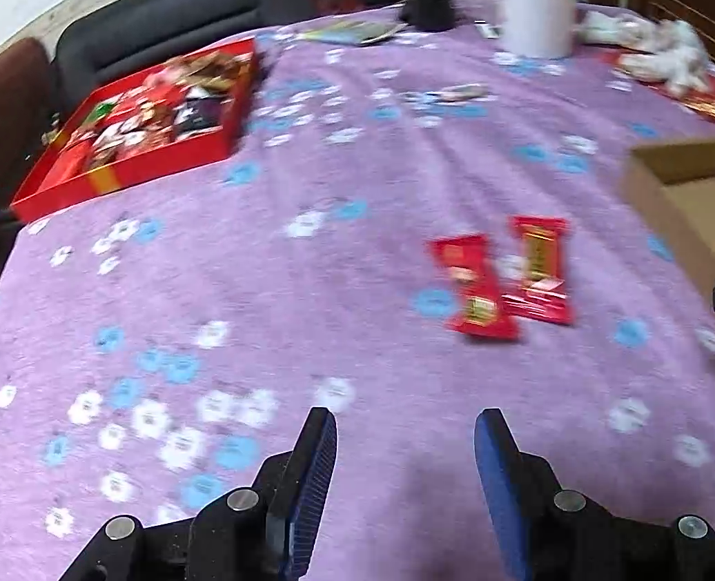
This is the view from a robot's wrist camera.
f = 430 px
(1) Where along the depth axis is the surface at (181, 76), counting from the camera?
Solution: 41.8cm
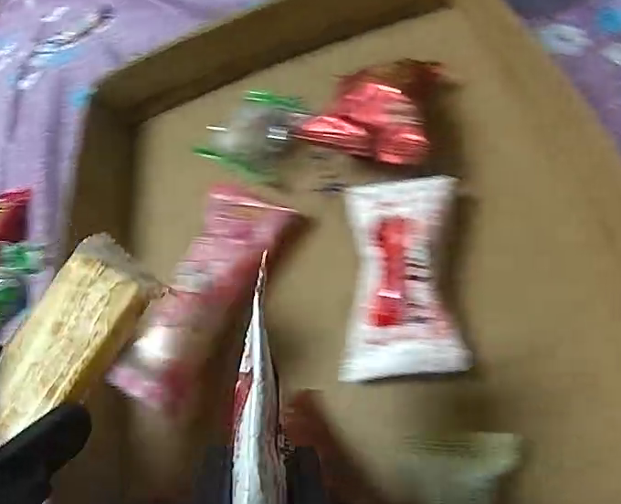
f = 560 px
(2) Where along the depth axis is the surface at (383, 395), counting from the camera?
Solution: 18.2cm
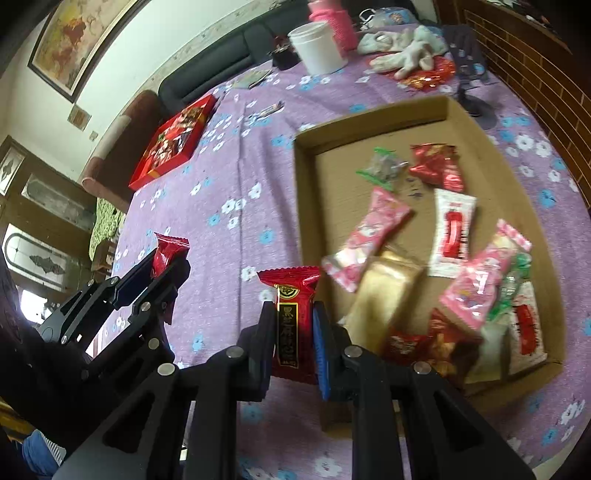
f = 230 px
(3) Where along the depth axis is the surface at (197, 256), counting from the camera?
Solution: 31.0cm
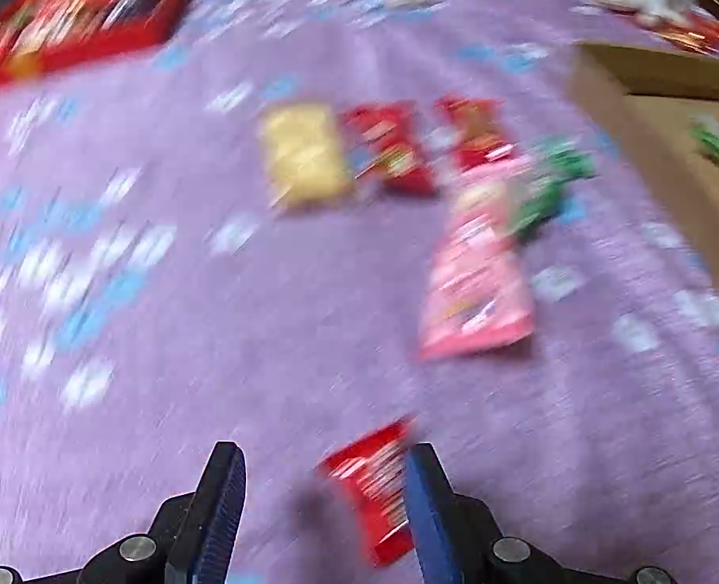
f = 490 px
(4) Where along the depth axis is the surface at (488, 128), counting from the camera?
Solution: 23.0cm
